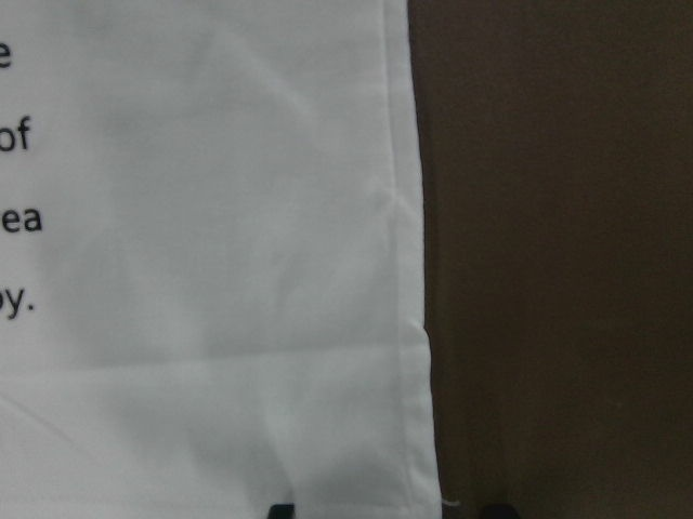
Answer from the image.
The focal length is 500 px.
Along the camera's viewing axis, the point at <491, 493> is 14.7cm out.
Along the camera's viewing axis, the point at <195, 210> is 13.9cm out.
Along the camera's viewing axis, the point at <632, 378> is 14.0cm out.
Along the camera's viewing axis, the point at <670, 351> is 13.9cm out.
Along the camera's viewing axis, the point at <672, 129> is 13.1cm out.
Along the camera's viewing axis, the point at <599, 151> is 13.3cm out.
